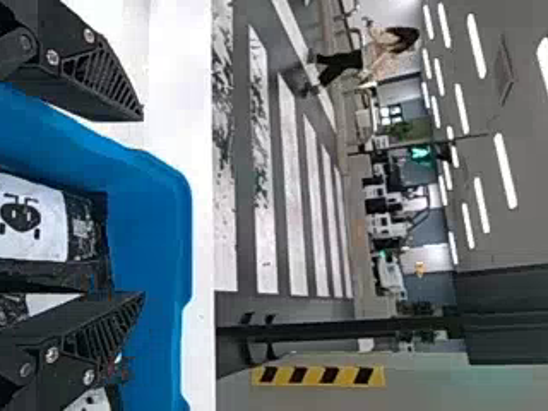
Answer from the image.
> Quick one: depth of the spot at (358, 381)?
205.6 cm
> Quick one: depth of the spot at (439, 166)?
665.6 cm
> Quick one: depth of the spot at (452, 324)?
134.4 cm
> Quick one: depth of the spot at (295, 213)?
367.5 cm
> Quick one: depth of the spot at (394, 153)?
688.7 cm
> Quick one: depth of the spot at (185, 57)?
54.7 cm
